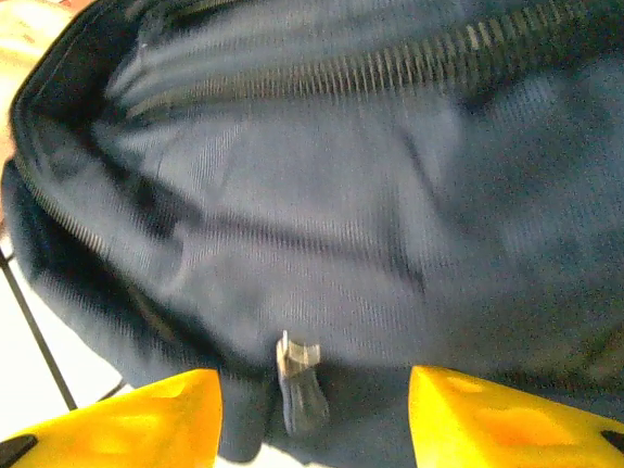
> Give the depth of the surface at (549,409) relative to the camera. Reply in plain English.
The depth is 7.0 cm.
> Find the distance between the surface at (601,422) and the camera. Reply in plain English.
Roughly 6.6 cm from the viewpoint.
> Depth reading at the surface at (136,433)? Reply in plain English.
Around 6.8 cm.
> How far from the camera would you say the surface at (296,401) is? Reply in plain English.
Roughly 10.8 cm from the viewpoint.
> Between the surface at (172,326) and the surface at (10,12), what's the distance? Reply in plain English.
That's roughly 28.3 cm.
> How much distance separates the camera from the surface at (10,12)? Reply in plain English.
It's roughly 27.9 cm from the lens.
